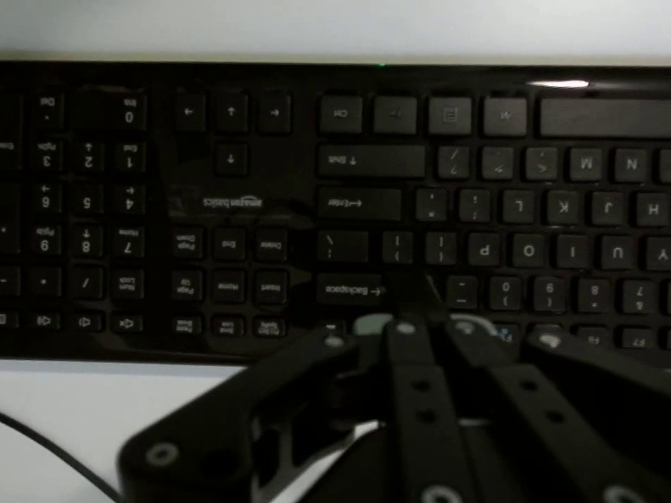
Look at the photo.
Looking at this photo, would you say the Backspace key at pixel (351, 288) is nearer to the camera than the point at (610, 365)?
nope
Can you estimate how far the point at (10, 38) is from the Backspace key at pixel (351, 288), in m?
About 0.201 meters.
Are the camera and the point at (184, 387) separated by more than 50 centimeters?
nope
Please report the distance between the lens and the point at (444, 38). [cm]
I'd estimate 24.0 centimeters.
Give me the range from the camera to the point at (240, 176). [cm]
Maybe 22.6 centimeters.
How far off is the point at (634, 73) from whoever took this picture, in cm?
23.0 centimeters.
